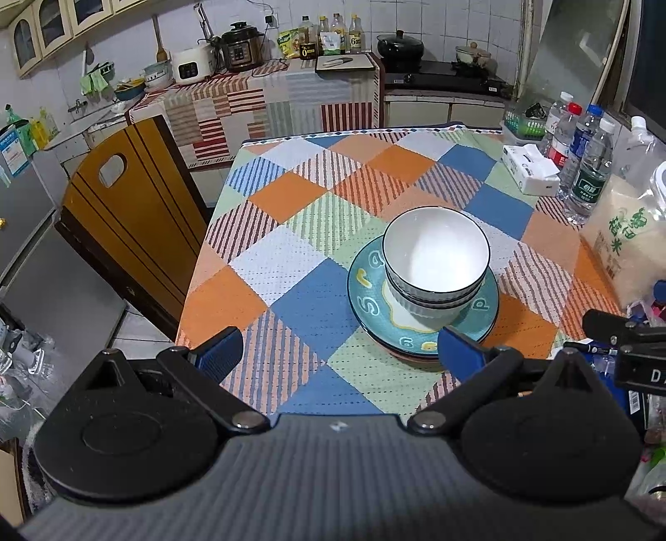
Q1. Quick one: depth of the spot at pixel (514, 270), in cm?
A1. 44.2cm

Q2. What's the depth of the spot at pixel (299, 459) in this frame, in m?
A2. 0.048m

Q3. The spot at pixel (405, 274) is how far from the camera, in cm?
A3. 32.6cm

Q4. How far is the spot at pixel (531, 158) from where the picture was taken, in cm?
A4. 57.1cm

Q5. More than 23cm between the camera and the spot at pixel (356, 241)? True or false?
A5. true

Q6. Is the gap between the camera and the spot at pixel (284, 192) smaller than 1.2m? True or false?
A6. true

